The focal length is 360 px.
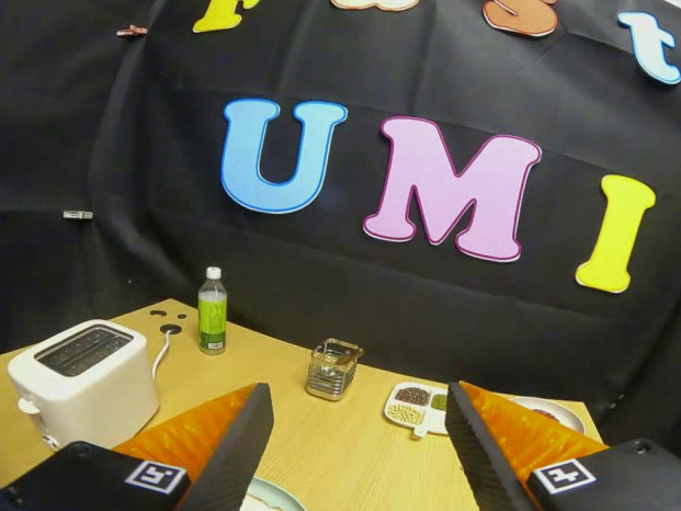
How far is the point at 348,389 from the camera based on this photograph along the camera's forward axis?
0.673 meters

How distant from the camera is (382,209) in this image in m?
0.773

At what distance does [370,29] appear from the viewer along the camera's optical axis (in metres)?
0.703

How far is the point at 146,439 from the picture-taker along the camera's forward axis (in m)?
0.092

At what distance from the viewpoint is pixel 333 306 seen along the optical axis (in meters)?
0.849

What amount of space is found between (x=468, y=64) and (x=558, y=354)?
31.88 inches

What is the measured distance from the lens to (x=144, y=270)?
1.014m

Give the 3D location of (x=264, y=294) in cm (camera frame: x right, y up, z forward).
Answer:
(-19.4, -11.4, 89.8)

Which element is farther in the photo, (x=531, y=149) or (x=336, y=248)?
(x=336, y=248)

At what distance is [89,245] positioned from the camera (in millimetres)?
971

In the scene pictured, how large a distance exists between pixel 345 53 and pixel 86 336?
0.847m

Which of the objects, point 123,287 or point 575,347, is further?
point 123,287

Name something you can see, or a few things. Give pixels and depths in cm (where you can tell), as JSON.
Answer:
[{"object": "small glass holder", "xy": [333, 368]}, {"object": "pale wooden bench", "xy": [336, 476], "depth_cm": 43.5}]

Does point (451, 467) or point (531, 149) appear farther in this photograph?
point (531, 149)

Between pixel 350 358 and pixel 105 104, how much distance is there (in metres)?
1.154

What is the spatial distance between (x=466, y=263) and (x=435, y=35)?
0.616 meters

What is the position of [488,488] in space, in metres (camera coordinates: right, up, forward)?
(0.042, -0.080, 0.078)

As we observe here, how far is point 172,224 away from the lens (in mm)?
951
